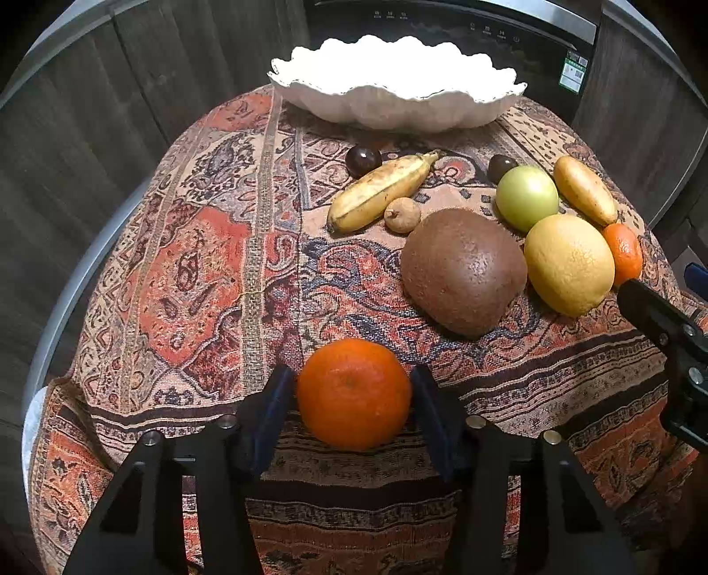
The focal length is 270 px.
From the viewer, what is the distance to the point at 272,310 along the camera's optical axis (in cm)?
14.7

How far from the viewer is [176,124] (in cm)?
32.7

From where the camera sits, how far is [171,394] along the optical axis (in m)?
0.125

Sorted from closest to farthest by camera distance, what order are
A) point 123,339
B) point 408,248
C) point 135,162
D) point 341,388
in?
point 341,388 < point 408,248 < point 123,339 < point 135,162

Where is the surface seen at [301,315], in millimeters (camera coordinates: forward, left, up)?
(145, 26, -8)

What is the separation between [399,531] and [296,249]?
167 mm

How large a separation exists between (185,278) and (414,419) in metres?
0.167

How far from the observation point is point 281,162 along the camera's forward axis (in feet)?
0.703

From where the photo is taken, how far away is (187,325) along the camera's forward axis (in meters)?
0.146

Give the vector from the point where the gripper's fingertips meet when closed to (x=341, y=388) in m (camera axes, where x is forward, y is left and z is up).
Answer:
(-0.039, 0.003, 0.004)

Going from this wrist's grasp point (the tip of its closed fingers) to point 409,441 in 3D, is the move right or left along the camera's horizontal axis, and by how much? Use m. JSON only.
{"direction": "right", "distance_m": 0.027}

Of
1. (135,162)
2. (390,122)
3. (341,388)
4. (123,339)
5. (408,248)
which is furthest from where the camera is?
(135,162)

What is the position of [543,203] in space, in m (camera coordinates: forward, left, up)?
(0.137, -0.126, 0.064)

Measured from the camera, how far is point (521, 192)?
14.1 centimetres

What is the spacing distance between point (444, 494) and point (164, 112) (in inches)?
22.47

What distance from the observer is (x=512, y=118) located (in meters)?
0.247

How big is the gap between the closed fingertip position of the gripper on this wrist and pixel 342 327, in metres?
0.023

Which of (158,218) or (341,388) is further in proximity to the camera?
(158,218)

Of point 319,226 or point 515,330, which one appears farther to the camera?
point 319,226

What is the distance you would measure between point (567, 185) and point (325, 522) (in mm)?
291

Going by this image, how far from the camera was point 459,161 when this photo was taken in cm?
20.5

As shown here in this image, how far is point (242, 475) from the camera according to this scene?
60 millimetres

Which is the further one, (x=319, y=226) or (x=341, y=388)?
(x=319, y=226)

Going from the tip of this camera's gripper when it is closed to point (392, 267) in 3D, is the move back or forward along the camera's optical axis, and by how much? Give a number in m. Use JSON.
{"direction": "forward", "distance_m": 0.025}

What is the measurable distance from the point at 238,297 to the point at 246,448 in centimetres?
10.3

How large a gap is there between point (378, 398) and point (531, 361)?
0.309 ft

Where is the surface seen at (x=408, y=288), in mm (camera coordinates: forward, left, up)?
(127, -28, 6)
